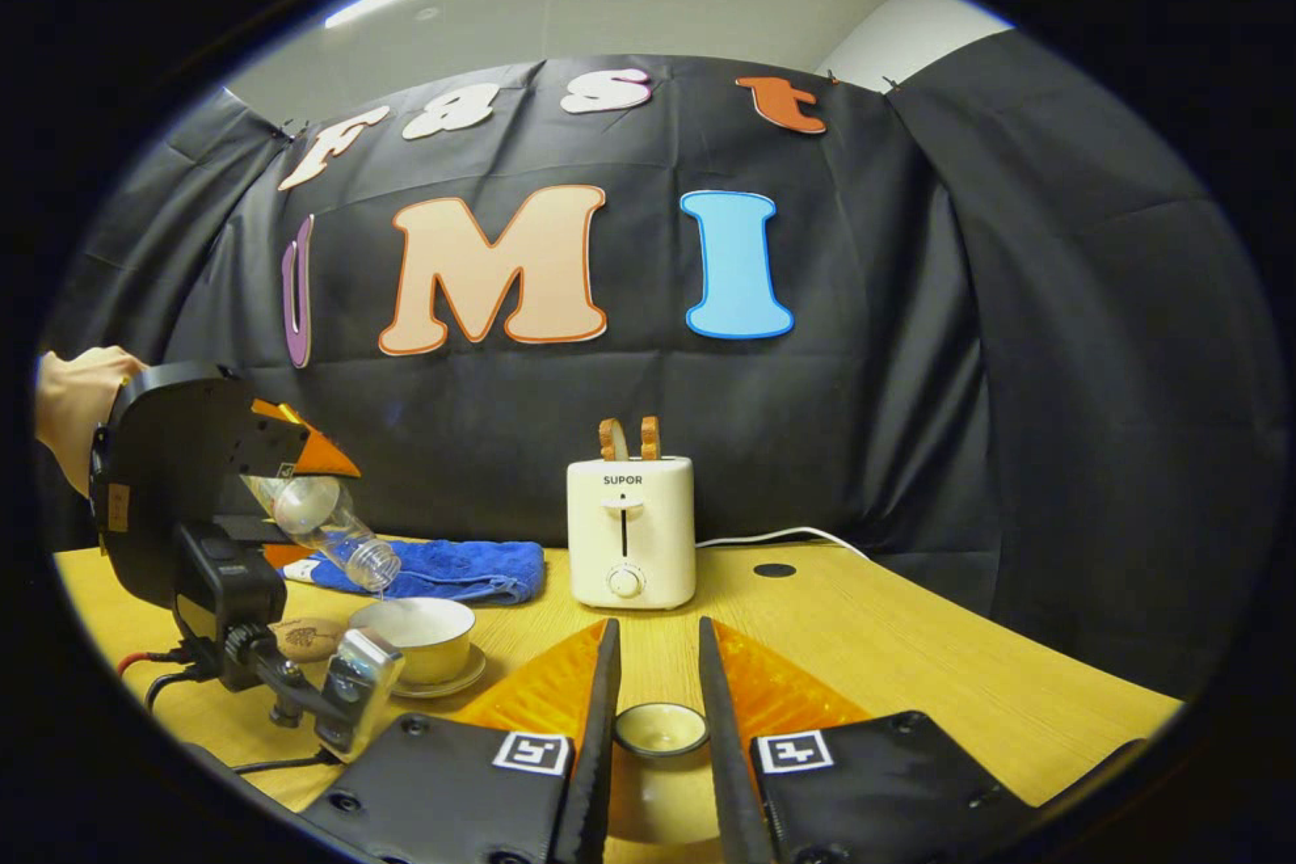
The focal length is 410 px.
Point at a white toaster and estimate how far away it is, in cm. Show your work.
Position in the image: (628, 532)
Opposite edges: (568, 535), (695, 532)
Size in pixels = √((695 - 568)² + (535 - 532)²) = 127 px
Real size ≈ 12.5 cm
Distance from the camera = focal length × real size / size in pixels = 410 × 12.5 / 127 = 40.4 cm
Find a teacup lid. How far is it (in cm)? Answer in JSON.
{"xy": [660, 732], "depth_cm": 9.0}
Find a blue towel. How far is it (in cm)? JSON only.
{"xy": [454, 570], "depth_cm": 41.2}
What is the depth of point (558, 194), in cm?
55.8
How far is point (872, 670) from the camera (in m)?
0.23
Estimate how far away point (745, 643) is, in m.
0.12
